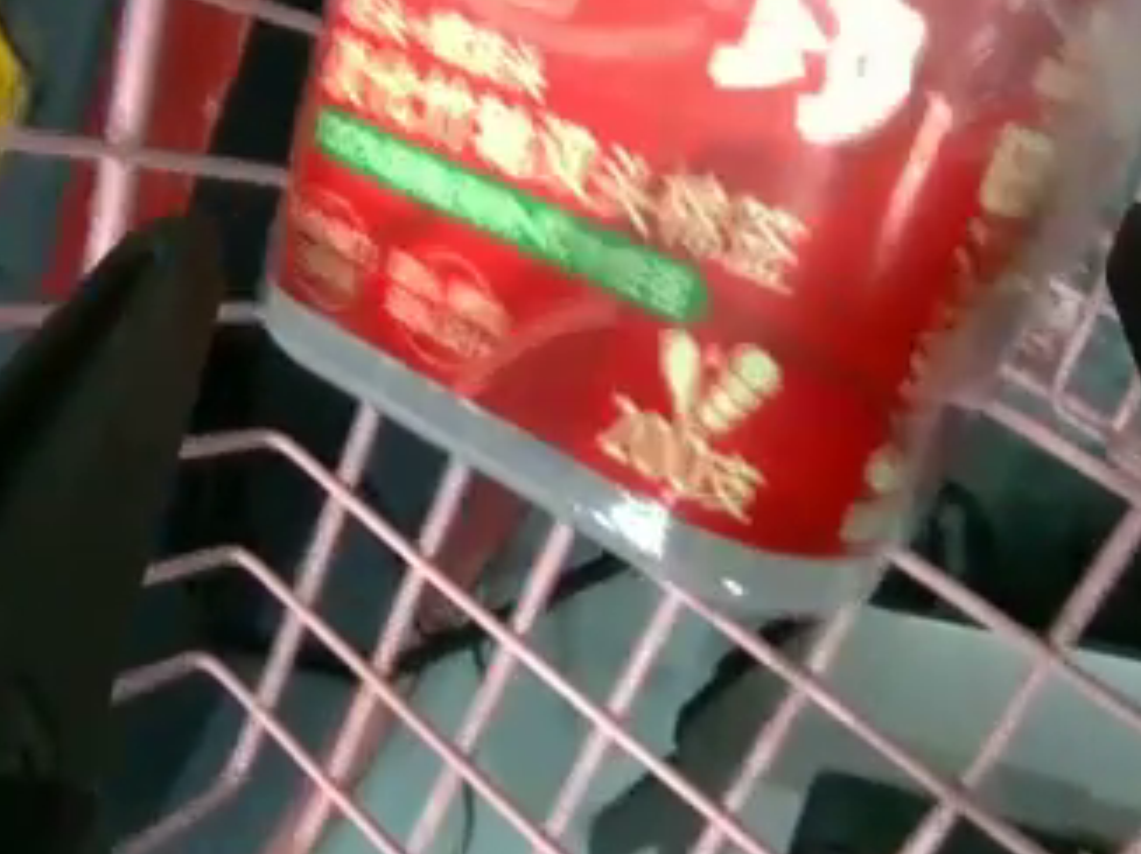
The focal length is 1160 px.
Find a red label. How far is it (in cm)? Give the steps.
Pixel: (670, 194)
Edge pixels: (321, 64), (1003, 276)
Size in pixels = √((1003 − 321)² + (276 − 64)²) = 714 px
Real size ≈ 9.2 cm
Depth = focal length × real size / size in pixels = 1160 × 9.2 / 714 = 14.9 cm
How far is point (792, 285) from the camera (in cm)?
13.6
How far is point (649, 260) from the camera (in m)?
0.140
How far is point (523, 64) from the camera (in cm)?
14.4
